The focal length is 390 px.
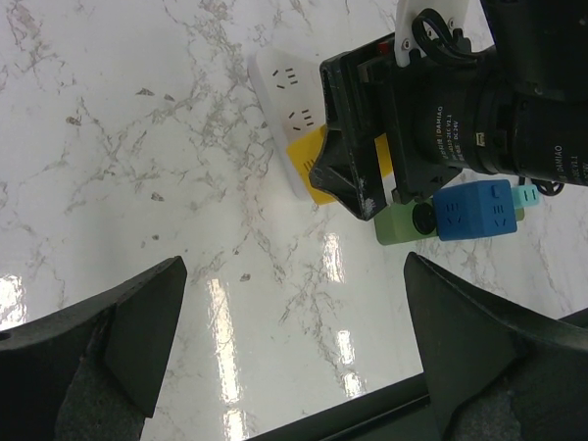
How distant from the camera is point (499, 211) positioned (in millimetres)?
399

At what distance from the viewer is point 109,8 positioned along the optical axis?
1.060ft

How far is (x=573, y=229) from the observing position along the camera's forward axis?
0.643 m

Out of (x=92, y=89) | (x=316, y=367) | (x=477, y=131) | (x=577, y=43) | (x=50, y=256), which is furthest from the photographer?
(x=316, y=367)

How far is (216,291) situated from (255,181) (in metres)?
0.109

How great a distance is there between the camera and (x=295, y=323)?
369 millimetres

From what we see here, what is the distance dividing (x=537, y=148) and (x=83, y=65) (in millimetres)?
325

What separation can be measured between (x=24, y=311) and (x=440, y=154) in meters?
0.294

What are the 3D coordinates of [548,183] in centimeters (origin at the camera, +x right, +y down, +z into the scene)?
(39.3, -5.7, 58.4)

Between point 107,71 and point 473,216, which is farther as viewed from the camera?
point 473,216

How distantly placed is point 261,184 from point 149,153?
0.104 meters

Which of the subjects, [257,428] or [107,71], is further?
[257,428]

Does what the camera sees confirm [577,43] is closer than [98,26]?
Yes

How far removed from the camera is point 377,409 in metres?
0.406

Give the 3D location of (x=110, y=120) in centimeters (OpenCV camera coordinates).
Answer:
(-15.0, -8.2, 31.2)

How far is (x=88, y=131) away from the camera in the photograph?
30.4 centimetres

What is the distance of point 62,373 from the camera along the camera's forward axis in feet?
0.238

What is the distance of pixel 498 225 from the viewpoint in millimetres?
396

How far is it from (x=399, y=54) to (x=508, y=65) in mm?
67

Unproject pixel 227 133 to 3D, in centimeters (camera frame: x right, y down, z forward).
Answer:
(-6.2, -8.2, 36.1)

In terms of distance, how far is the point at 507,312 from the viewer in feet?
0.292

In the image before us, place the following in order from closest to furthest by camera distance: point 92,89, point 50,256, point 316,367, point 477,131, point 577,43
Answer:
point 577,43 → point 477,131 → point 50,256 → point 92,89 → point 316,367

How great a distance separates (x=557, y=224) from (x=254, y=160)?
0.535 metres
